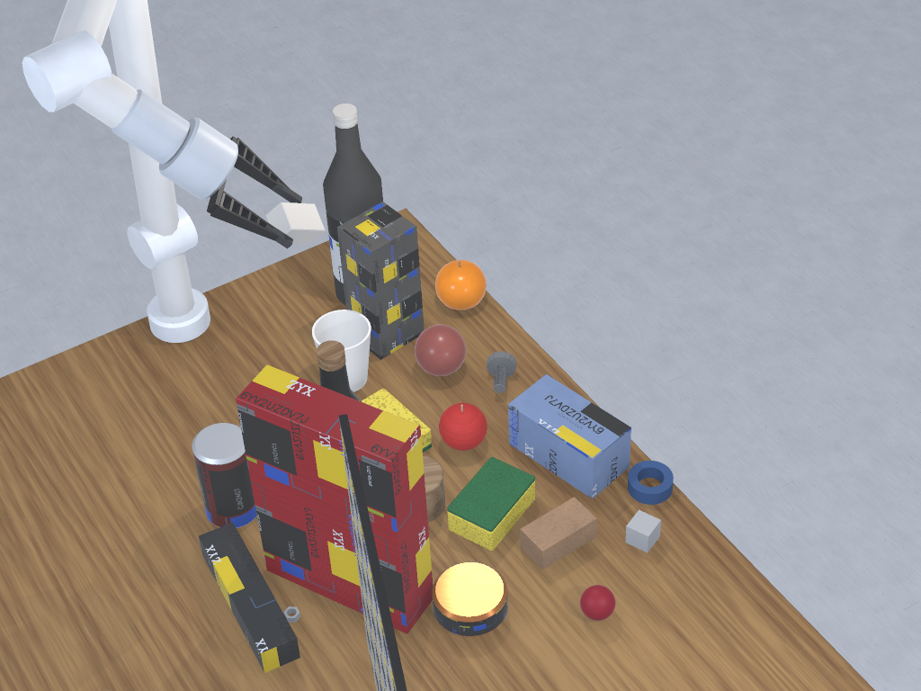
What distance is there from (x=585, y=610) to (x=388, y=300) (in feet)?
1.668

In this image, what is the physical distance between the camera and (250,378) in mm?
2249

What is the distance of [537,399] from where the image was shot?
2101mm

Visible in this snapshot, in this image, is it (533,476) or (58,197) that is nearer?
(533,476)

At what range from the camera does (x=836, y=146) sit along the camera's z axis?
12.848 feet

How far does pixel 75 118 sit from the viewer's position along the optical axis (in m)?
4.107

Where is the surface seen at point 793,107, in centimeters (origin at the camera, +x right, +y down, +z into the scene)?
(77.8, -55.5, 402.8)

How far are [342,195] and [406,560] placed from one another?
55.2 centimetres

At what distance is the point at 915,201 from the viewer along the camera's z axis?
376.2 centimetres

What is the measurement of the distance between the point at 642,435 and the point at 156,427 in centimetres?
132.5

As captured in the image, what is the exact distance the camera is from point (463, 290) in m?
2.284

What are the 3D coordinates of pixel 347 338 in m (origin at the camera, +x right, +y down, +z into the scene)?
(-0.146, -0.009, 2.230)

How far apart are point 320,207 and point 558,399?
5.975 feet

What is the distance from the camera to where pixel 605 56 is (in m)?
4.209

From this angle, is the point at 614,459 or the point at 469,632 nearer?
the point at 469,632

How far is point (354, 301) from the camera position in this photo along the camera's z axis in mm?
2239

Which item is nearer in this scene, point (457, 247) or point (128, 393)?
point (128, 393)
